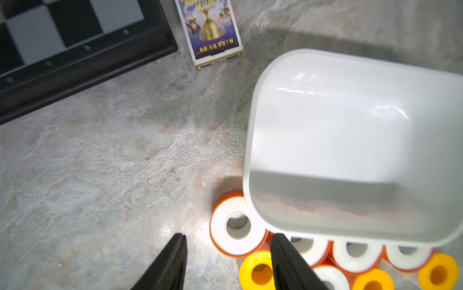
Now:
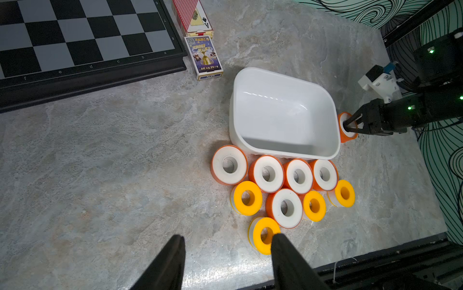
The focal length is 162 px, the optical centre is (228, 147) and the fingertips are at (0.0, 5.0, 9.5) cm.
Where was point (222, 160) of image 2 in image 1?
[228, 216]
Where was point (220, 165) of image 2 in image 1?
[222, 227]
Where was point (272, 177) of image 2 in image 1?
[307, 247]
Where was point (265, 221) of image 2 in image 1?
out of view
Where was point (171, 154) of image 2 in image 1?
[155, 198]
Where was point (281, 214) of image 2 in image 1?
out of view
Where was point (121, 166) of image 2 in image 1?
[93, 214]
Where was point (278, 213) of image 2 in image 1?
out of view
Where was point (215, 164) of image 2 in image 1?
[216, 227]
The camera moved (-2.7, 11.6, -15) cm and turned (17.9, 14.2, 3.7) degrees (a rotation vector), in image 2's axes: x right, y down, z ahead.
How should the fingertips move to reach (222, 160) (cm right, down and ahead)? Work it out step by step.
In image 1: (228, 216)
Lens distortion: small
Without the rotation = (228, 216) rotated by (-17.9, -14.2, -3.7) degrees = (190, 293)
Shift in y = 293 - 160 = 133 px
Pixels from centre = 293 - 147 = 146 px
Depth = (focal length * move down - pixels from centre * move ahead) / shift = (162 * 11.6 - 146 * (-15)) / 133 = (1879.2 - (-2190)) / 133 = 4069.2 / 133 = 30.6 cm
Right of the camera: about -1.1 cm
Down from the camera: about 2.2 cm
From the fingertips = (right, down, depth) - fingertips = (-1.1, 2.2, 30.6) - (0.0, 5.0, 9.5) = (-1.1, -2.8, 21.1) cm
Between the fingers? no
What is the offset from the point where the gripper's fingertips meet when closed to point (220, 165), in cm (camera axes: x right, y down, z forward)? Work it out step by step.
In image 1: (222, 227)
Lens distortion: small
Without the rotation = (222, 227) rotated by (-17.9, -14.2, -3.7) degrees = (182, 312)
Shift in y = 312 - 165 = 147 px
Pixels from centre = 312 - 147 = 165 px
Depth = (focal length * move down - pixels from centre * move ahead) / shift = (162 * 11.6 - 165 * (-15)) / 147 = (1879.2 - (-2475)) / 147 = 4354.2 / 147 = 29.6 cm
Right of the camera: about -1.6 cm
Down from the camera: about 3.1 cm
From the fingertips = (right, down, depth) - fingertips = (-1.6, 3.1, 29.6) - (0.0, 5.0, 9.5) = (-1.6, -1.9, 20.1) cm
Between the fingers? no
